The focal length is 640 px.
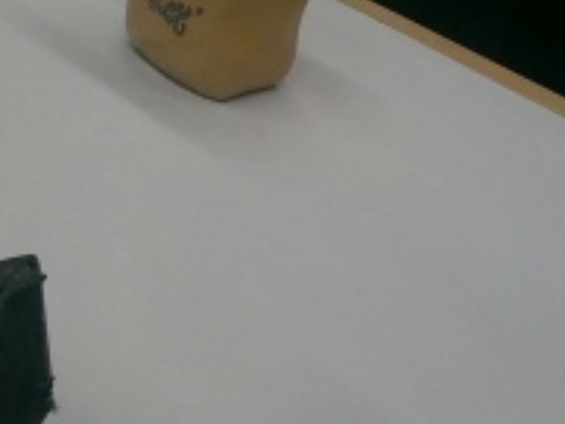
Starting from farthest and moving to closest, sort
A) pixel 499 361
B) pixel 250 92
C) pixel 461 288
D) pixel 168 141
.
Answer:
pixel 250 92
pixel 168 141
pixel 461 288
pixel 499 361

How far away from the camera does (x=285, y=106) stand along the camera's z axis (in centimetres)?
31.1

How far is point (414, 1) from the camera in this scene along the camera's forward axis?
6.307ft

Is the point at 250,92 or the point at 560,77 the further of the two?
the point at 560,77

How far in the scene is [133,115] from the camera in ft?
0.89

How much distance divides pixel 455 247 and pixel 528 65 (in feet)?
5.15

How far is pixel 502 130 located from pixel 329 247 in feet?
0.56

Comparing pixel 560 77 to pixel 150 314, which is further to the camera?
pixel 560 77

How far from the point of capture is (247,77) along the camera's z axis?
0.971ft

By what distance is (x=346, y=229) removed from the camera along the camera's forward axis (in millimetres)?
244

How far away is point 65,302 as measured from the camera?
0.18 metres

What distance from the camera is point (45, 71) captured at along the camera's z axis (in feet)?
0.92

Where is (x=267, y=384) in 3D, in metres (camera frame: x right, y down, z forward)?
(-0.004, 0.048, 0.176)

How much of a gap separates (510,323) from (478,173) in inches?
4.02

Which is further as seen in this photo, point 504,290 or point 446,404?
point 504,290

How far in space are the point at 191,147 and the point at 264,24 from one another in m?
0.07

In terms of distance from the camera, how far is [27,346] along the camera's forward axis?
82 millimetres

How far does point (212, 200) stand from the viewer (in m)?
0.24

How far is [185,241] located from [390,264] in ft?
0.25

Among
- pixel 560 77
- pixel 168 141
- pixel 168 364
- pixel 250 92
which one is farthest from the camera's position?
pixel 560 77

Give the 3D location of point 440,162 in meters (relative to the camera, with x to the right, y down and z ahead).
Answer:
(0.075, -0.024, 0.309)

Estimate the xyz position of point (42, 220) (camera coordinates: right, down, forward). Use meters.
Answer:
(-0.078, 0.003, 0.204)

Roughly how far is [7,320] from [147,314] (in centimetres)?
10.9
